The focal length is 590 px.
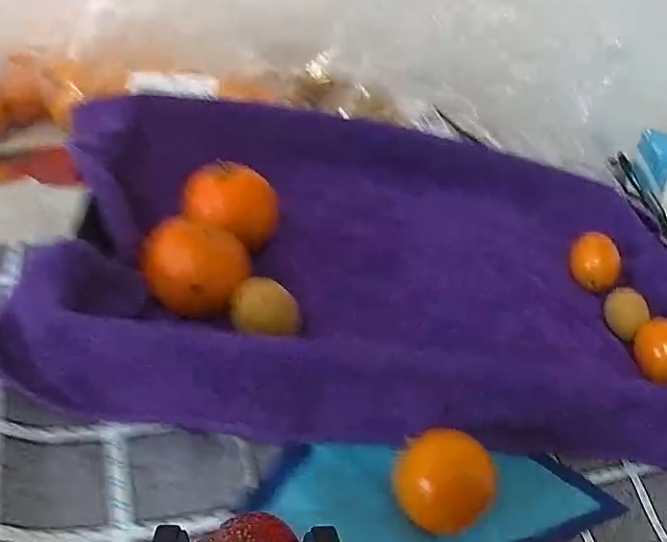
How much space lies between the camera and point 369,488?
0.189m

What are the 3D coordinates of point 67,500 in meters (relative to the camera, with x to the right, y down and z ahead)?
(-0.080, 0.068, 0.156)

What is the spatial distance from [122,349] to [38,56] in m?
0.284

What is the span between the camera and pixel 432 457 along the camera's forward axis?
0.176 m

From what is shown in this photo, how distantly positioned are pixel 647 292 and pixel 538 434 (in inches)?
6.87

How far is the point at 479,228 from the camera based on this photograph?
34.7 cm

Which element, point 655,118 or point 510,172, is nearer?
point 510,172

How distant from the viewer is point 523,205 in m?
0.379

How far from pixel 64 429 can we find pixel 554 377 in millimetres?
174

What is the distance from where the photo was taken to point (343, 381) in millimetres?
187

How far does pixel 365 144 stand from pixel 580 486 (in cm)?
22.8

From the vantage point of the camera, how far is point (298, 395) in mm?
186

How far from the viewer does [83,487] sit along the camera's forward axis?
161 millimetres

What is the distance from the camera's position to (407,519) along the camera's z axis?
7.21 inches

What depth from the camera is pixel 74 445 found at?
172mm

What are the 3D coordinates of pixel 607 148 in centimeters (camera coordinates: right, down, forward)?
(30.6, -14.8, 60.5)

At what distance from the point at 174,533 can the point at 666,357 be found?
0.261 meters

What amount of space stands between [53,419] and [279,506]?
82 millimetres

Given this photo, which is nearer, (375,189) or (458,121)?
(375,189)

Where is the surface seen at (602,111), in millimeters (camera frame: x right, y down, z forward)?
(291, -182, 579)

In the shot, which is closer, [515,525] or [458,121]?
[515,525]

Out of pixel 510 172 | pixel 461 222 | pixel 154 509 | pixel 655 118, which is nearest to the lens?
pixel 154 509

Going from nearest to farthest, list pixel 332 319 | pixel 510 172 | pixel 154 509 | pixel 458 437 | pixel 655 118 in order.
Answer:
1. pixel 154 509
2. pixel 458 437
3. pixel 332 319
4. pixel 510 172
5. pixel 655 118
